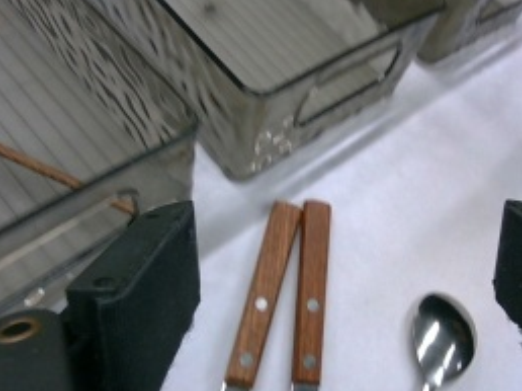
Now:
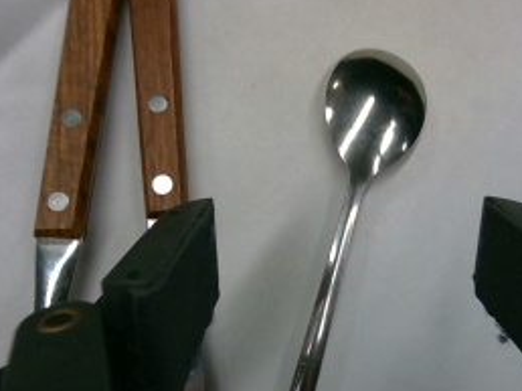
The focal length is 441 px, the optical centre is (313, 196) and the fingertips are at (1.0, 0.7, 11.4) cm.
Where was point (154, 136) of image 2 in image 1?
[308, 327]
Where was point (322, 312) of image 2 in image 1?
out of view
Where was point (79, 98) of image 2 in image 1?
[267, 292]
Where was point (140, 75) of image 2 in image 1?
[303, 285]
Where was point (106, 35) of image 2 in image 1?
[287, 254]
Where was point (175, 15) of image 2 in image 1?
[327, 248]
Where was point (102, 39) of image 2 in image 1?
[285, 256]
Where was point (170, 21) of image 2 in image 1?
[326, 252]
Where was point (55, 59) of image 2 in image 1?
[252, 262]
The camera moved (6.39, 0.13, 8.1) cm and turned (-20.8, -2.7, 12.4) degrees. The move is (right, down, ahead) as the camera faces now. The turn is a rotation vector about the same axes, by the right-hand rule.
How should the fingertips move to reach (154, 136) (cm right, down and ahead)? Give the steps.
Match in image 1: (308, 327)
Lens distortion: small
Corrected for the turn = (308, 327) rotated by (20.8, 2.7, -12.4) degrees = (339, 160)
Disparity in x = 339 - 154 = 185 px
Pixels from centre = 339 - 313 = 26 px
Depth = (focal length * move right - pixels from centre * move ahead) / disparity = (441 * 6.39 - 26 * 8.1) / 185 = (2817.99 - 210.6) / 185 = 2607.39 / 185 = 14.1 cm
Right of the camera = (x - centre x) * depth / focal length = (154 - 313) * 14.1 / 441 = -5.1 cm
Down from the camera = (y - centre y) * depth / focal length = (136 - 196) * 14.1 / 441 = -1.9 cm
From the fingertips = (right, down, depth) - fingertips = (-5.1, -1.9, 14.1) - (1.0, 0.7, 11.4) = (-6.1, -2.6, 2.7) cm
Between the fingers? no
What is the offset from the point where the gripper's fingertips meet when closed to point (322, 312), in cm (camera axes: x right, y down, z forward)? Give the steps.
Match in image 1: out of view, so can't triangulate
Depth by eye: about 14.5 cm
Right of the camera = (x - centre x) * depth / focal length = (322 - 313) * 14.5 / 441 = 0.3 cm
Down from the camera = (y - centre y) * depth / focal length = (312 - 196) * 14.5 / 441 = 3.8 cm
From the fingertips = (right, down, depth) - fingertips = (0.3, 3.8, 14.5) - (1.0, 0.7, 11.4) = (-0.7, 3.1, 3.1) cm
Between the fingers? no
